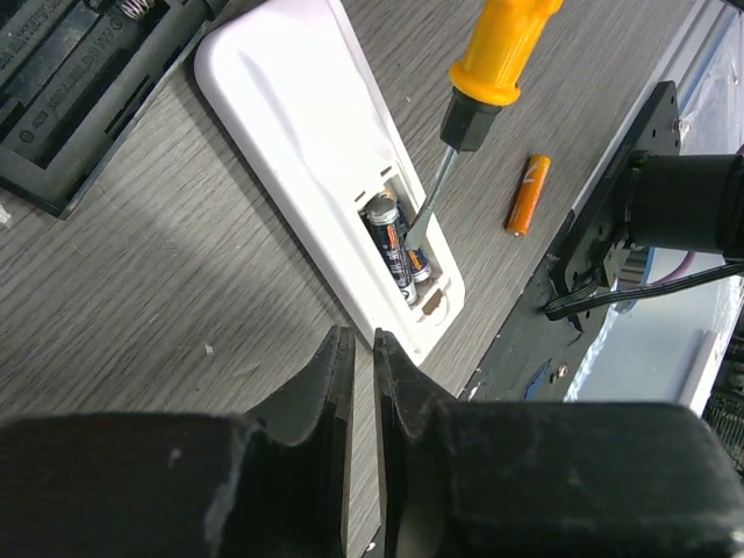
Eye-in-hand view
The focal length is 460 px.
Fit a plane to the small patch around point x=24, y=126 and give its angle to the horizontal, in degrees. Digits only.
5
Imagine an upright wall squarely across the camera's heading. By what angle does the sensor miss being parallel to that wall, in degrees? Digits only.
47
